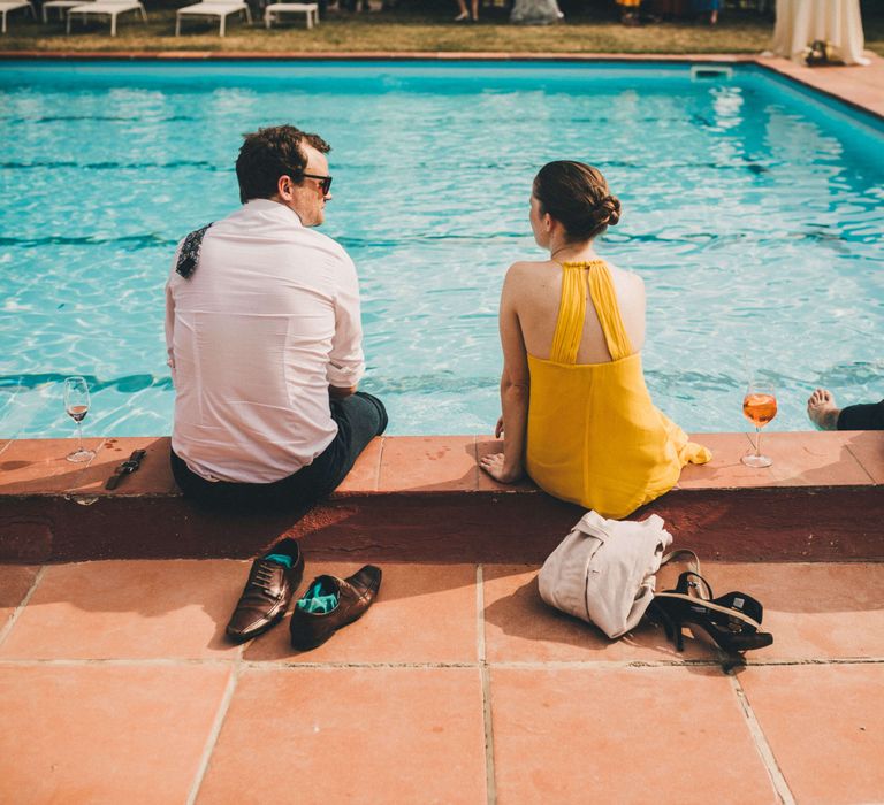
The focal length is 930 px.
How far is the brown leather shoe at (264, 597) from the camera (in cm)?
278.7
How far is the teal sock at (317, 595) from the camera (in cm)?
271.1
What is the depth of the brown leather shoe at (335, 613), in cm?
273.8
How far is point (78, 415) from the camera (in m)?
3.219
